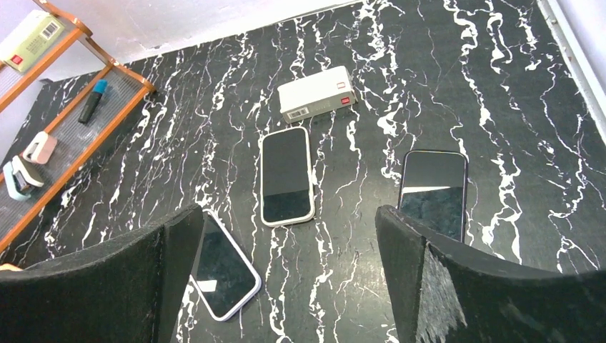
| closer to camera (the dark phone at column 432, row 198 vs the white box at column 319, row 93) | The dark phone. |
| the white box at column 319, row 93 overall length | 4.4 inches. |
| the white box at column 319, row 93 measured width | 2.4 inches. |
